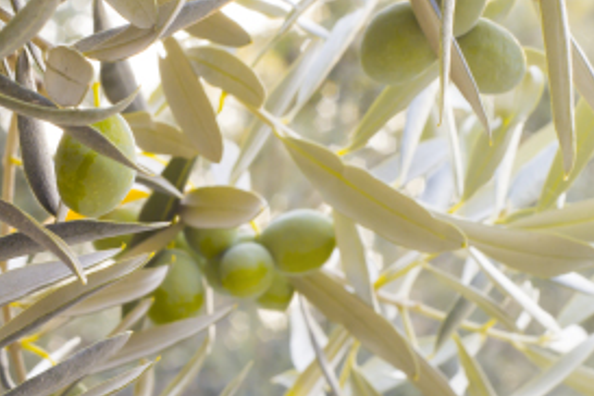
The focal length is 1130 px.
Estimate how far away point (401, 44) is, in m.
0.28
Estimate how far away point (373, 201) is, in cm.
27.6
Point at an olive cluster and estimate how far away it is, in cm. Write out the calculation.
Pixel: (240, 264)
Endpoints: (153, 292), (331, 236)
Span in the image = √((331 - 153)² + (292 - 236)²) = 187 px
Real span ≈ 5.2 cm
Depth = focal length × real span / span in the image = 1130 × 5.2 / 187 = 31.4 cm
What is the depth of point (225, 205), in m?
0.28
